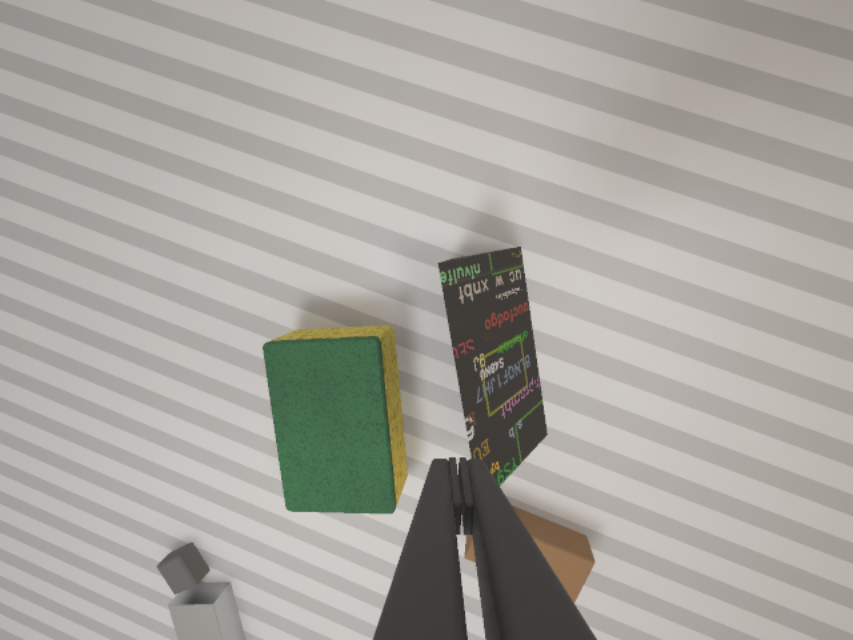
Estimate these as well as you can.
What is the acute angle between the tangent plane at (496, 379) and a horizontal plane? ~60 deg.
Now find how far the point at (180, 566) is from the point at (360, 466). ~17.4 centimetres.
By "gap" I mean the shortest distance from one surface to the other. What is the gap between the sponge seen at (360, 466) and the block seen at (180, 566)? ~11.4 centimetres.
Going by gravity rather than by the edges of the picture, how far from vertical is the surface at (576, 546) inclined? ~0 deg.
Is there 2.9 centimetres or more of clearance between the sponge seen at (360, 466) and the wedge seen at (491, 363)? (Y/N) Y.
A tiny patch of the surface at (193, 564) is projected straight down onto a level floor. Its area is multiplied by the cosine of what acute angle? ~89 deg.
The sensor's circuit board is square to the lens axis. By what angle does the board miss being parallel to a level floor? ~13 deg.
